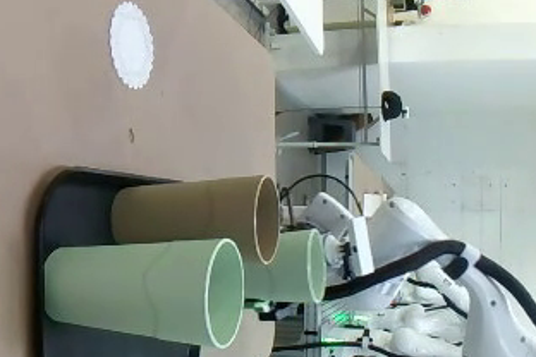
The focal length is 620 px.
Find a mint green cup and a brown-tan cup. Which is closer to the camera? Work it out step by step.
Mint green cup: at (296, 275), depth ≈ 63.4 cm
Brown-tan cup: at (215, 208), depth ≈ 56.1 cm
Comparison: 56.1 < 63.4
Answer: brown-tan cup
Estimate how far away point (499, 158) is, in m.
4.591
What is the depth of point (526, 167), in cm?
452.2
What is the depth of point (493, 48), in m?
3.778
